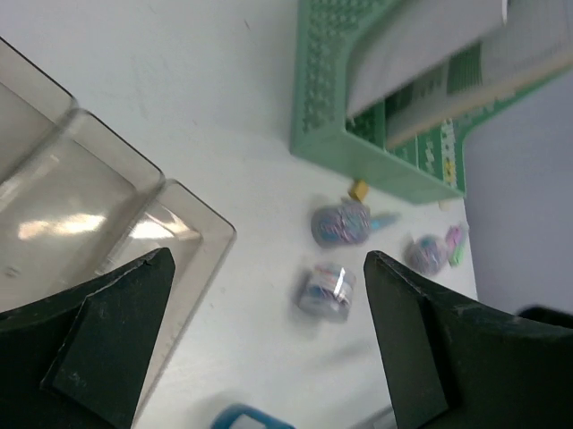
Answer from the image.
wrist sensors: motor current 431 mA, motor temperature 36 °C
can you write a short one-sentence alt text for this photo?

a black two-fingered gripper hovers over a white surface with clear bins, a green holder and some small blurry items.

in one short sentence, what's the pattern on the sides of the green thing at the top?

it has a grid of small holes in it.

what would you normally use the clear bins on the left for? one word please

storage

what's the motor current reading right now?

431 mA

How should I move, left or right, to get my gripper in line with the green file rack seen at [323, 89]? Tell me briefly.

It's right for the green file rack seen at [323, 89].

